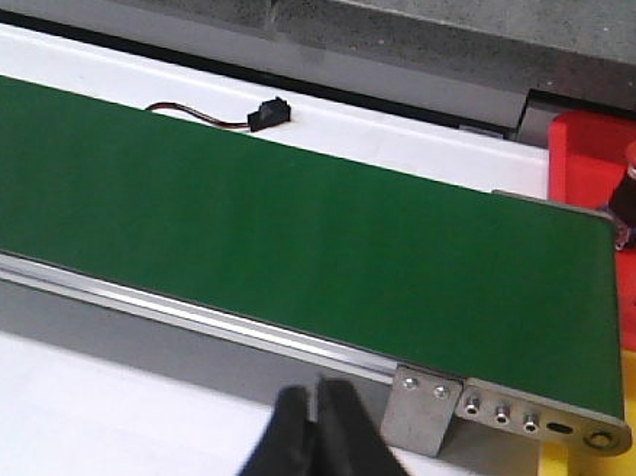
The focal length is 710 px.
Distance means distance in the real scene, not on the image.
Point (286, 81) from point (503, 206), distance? Estimated: 28.3 centimetres.
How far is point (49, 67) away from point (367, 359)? My estimate is 44.1 centimetres.
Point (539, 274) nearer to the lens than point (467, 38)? Yes.
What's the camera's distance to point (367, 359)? 35.5 centimetres, roughly.
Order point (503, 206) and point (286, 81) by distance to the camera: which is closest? Closer: point (503, 206)
